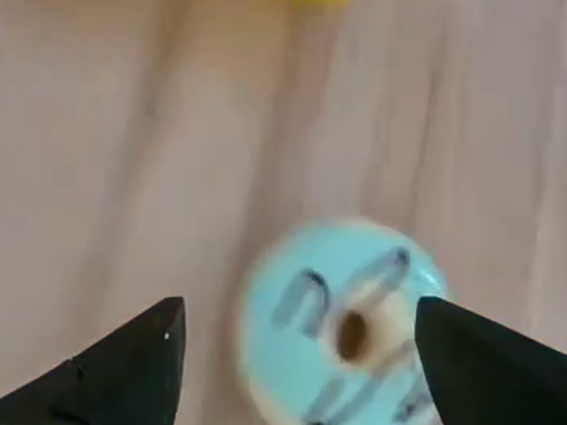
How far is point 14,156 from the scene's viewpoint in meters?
0.17

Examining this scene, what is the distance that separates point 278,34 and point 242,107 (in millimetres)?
38

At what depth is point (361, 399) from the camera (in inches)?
6.76

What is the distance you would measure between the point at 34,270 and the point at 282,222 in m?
0.09

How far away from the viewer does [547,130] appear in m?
0.27

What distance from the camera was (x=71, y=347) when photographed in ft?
0.55

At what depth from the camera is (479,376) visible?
0.271ft

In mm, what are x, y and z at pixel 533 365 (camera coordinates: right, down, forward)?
(36, 22, 74)

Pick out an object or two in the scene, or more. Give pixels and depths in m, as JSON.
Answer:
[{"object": "striped donut", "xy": [347, 336], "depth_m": 0.177}]

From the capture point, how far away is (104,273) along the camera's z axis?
0.17 m

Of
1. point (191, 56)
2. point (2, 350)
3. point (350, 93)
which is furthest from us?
point (350, 93)

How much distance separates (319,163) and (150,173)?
0.07m

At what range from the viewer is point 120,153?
0.18 metres

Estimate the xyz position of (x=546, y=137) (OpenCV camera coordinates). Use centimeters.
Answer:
(13.4, -3.8, 26.4)

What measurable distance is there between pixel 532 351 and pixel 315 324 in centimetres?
9.6

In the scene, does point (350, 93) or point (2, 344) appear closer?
point (2, 344)

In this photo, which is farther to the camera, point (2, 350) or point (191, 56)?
point (191, 56)

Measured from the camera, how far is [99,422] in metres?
0.06
